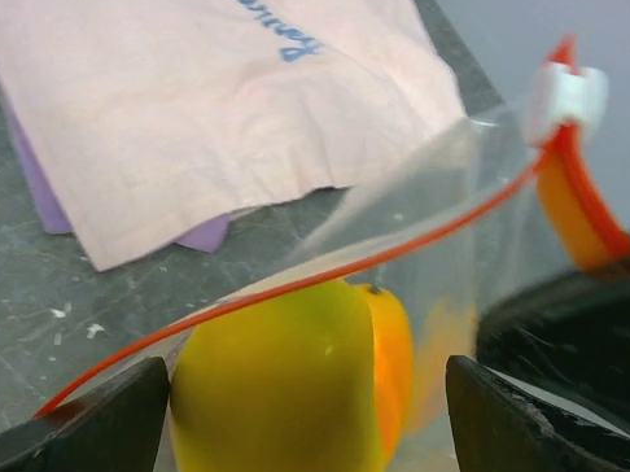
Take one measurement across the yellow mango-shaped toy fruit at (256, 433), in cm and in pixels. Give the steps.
True size ≈ 6.0 cm
Edges: (173, 441), (377, 423)
Size in pixels = √((377 − 173)² + (441 − 423)²) = 205 px
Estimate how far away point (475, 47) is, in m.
0.598
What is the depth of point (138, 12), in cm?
40.5
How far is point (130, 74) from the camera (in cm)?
39.0
